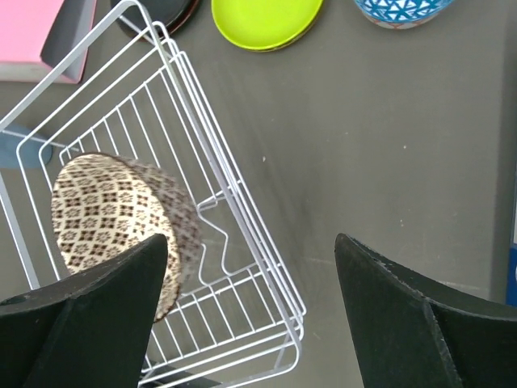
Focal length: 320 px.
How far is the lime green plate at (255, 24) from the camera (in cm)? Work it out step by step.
True size ≈ 12.8 cm
Edges: (216, 25), (311, 25)
Apparent size = 311 - 216 = 95 px
Depth = focal length · true size / apparent size = 320 · 12.8 / 95 = 43.1 cm
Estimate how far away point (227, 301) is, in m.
0.419
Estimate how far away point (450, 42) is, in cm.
35.0
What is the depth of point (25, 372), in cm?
6.0
